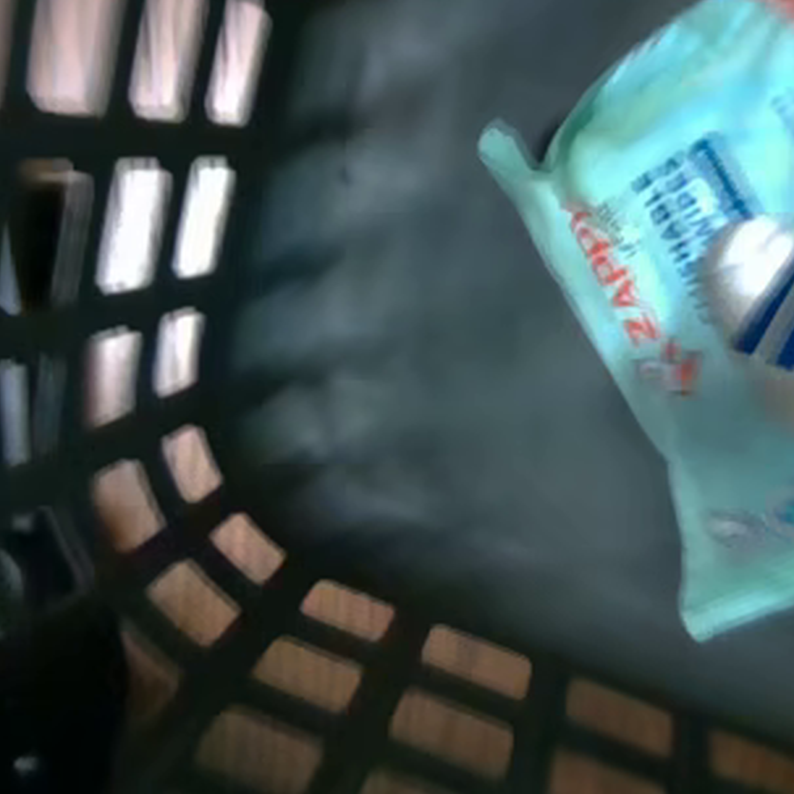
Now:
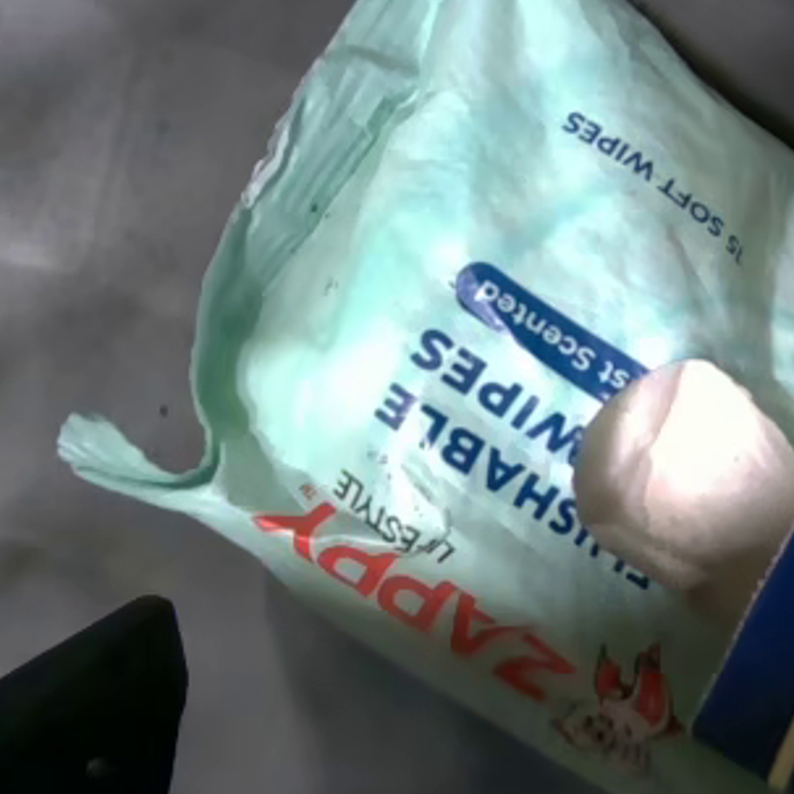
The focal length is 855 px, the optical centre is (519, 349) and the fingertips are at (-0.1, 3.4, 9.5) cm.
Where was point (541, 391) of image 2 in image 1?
[704, 207]
